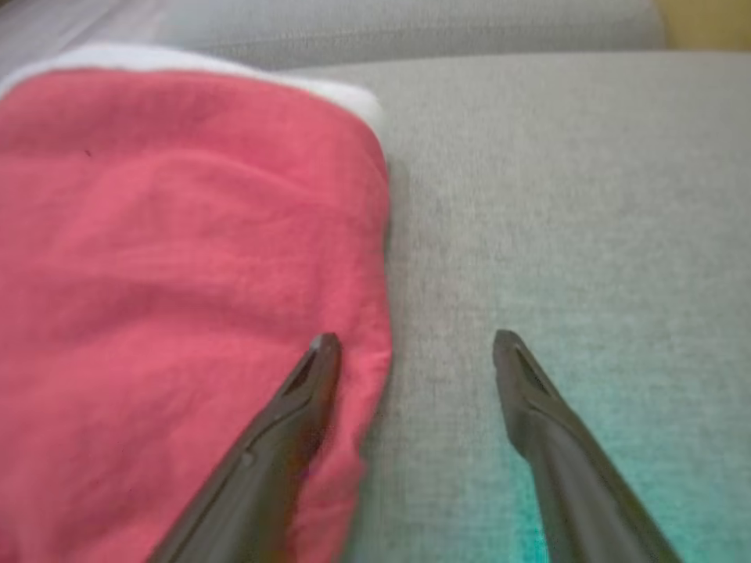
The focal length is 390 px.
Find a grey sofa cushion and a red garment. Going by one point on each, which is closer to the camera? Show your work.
Grey sofa cushion: pixel (274, 34), depth ≈ 37.2 cm
Red garment: pixel (146, 229), depth ≈ 10.1 cm
Compare the depths: 10.1 < 37.2
Answer: red garment
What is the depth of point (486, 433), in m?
0.101
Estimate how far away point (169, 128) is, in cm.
11.5
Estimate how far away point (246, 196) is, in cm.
11.0
